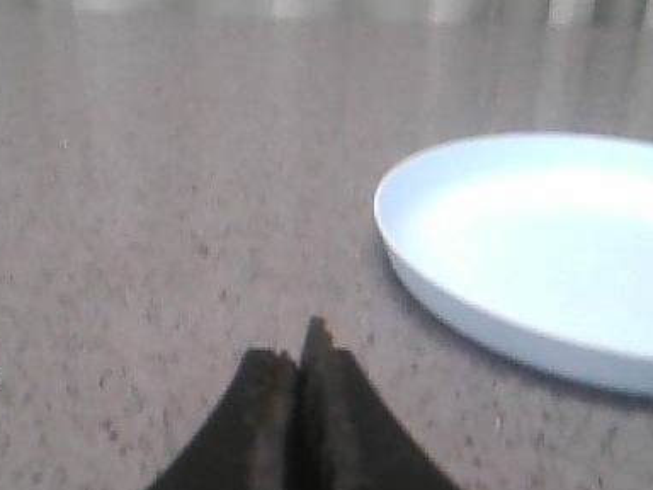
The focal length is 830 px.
Can the camera see the plate right now? Format: JSON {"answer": true}
the depth at point (62, 211) (millimeters)? Format: JSON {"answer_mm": 357}
Tell me how far into the scene point (402, 337) sits, measured from the camera. Report lengths in millimeters. Format: JSON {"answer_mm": 282}
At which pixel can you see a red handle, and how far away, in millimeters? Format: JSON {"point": null, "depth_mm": null}
